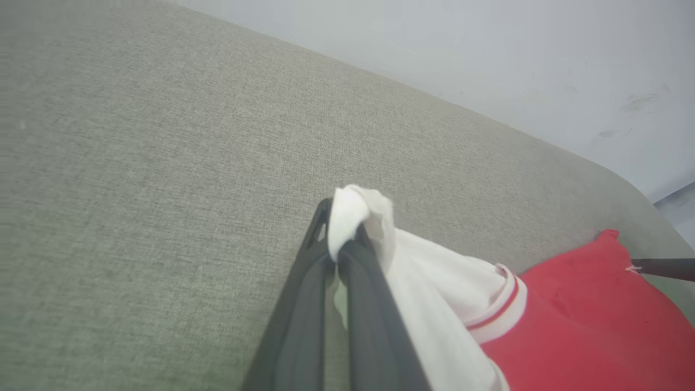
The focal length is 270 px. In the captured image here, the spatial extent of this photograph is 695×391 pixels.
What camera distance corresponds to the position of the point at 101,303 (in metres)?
0.108

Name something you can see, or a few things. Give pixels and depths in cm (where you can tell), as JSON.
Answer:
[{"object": "pale wall", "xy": [488, 49], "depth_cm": 52.1}, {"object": "white sleeve", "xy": [358, 208]}]

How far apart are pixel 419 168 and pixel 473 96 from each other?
45.3 cm

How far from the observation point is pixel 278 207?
0.166 m

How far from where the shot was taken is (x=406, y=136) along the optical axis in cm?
27.3

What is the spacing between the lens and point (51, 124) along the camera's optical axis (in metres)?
0.150

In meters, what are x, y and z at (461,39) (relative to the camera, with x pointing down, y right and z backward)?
(-0.276, 0.223, -0.507)

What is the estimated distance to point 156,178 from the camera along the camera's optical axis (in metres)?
0.150

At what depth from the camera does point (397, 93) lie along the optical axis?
0.341m

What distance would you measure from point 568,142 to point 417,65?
478mm

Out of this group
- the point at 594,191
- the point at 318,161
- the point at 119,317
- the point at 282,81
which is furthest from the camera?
the point at 594,191

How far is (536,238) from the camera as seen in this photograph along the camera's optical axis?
23.7cm

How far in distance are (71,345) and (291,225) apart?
10.5 cm

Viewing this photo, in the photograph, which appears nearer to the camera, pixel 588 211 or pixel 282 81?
pixel 282 81

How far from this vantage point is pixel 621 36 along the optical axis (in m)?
0.495

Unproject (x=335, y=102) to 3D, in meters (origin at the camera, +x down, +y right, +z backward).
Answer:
(-0.083, -0.010, -0.270)

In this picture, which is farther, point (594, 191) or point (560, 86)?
point (560, 86)
